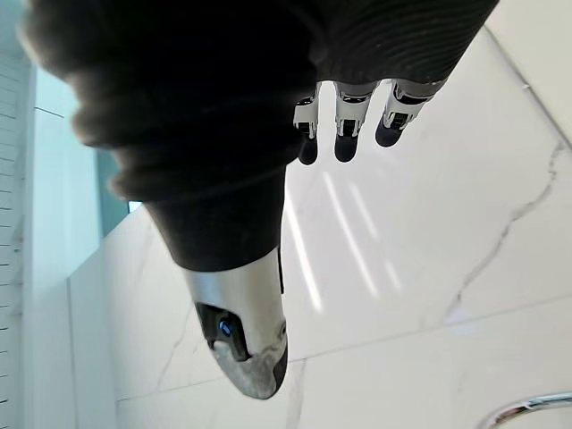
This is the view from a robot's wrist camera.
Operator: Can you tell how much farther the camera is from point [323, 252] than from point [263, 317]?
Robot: roughly 70.2 cm
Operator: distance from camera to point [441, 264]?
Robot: roughly 60.7 cm
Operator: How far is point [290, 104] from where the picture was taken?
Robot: roughly 6.7 cm
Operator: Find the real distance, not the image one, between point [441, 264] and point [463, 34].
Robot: roughly 60.7 cm
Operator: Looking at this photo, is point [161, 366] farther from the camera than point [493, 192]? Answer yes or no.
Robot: yes
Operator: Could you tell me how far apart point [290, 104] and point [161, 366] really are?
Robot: roughly 132.8 cm
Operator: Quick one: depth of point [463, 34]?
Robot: roughly 10.3 cm
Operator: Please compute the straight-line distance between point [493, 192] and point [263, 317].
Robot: roughly 65.7 cm
